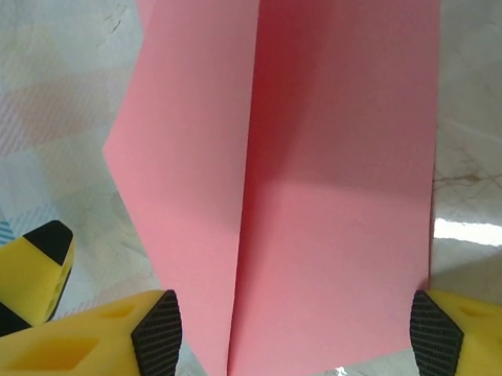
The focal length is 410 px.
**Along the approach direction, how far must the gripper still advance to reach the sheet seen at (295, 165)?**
24 mm

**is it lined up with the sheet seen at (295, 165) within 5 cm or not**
yes

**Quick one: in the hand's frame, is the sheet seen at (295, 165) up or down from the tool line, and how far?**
24 mm up

